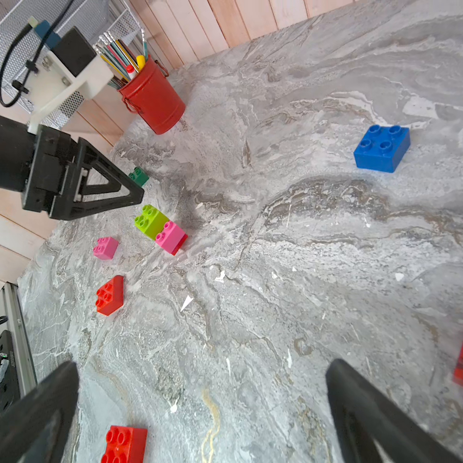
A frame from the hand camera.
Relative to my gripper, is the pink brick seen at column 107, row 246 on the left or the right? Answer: left
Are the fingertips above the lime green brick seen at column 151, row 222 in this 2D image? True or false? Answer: False.
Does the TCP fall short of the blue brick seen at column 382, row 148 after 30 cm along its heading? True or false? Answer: false
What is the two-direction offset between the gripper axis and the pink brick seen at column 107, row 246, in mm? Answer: The sideways and vertical offset from the gripper's axis to the pink brick seen at column 107, row 246 is 169 mm to the left and 136 mm down.
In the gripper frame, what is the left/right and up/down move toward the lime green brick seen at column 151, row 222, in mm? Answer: It's 69 mm to the left and 49 mm down.
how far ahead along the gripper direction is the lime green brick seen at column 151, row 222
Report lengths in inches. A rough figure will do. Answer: 9 in in the pointing direction.
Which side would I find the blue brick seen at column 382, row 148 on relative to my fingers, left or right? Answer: The answer is right.
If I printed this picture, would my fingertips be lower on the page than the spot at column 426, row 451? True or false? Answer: False.
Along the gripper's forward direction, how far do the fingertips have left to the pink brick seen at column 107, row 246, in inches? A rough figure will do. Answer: Looks like 13 in.
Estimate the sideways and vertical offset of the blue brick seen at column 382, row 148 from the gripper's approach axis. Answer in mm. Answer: To line the gripper up with the blue brick seen at column 382, row 148 in its own frame, it should move 152 mm to the right and 46 mm up.
